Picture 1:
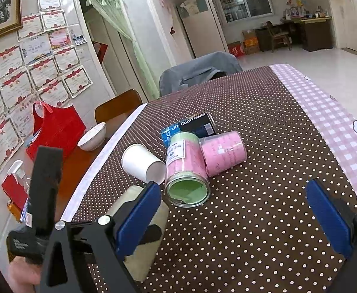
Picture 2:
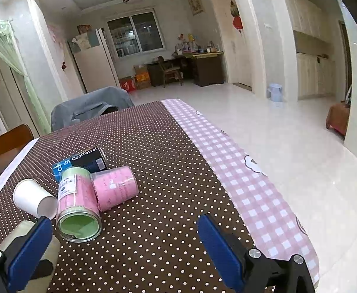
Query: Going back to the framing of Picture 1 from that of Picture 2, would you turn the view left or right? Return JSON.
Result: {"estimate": "left"}
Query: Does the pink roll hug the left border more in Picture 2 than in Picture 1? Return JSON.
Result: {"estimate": "yes"}
